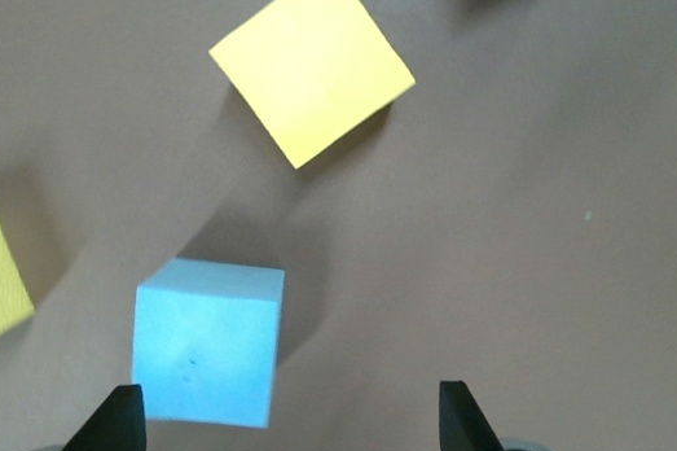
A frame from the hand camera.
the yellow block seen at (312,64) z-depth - 20 centimetres
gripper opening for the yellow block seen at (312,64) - 6 centimetres
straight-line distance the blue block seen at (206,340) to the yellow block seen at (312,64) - 12 centimetres
